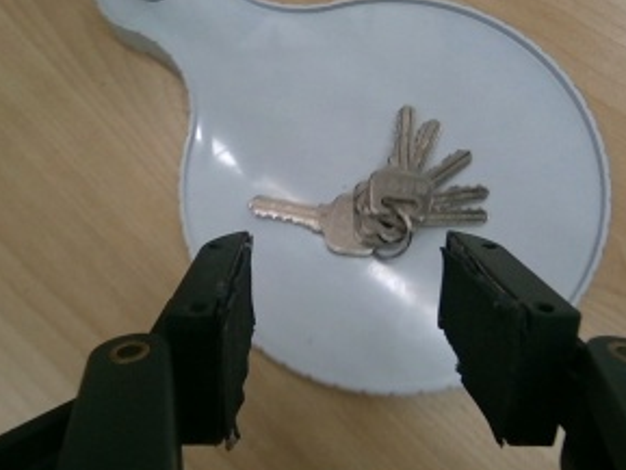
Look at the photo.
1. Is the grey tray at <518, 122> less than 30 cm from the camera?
yep
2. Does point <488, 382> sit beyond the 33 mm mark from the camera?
yep
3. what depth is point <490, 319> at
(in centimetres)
approximately 8.1 cm
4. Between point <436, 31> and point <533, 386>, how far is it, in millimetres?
approximately 174 mm
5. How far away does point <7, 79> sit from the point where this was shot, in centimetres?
approximately 22.8 cm
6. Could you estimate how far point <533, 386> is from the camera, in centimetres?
approximately 7.3 cm
